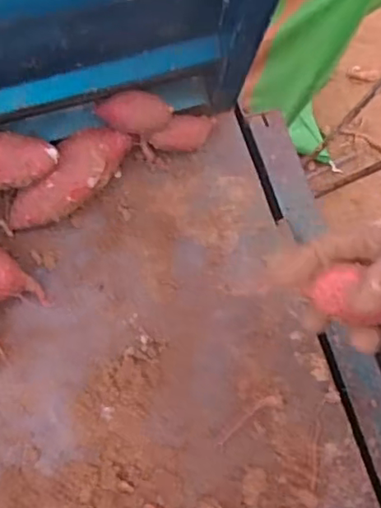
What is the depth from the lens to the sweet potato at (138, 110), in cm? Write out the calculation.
Opposite edges: (100, 103), (169, 121)
Real size across the view ≈ 6.4 cm
Size in pixels = sqrt((169 - 100)^2 + (121 - 103)^2) = 71 px
Focal length ≈ 590 px
Distance = focal length * real size / size in pixels = 590 * 6.4 / 71 = 53.2 cm
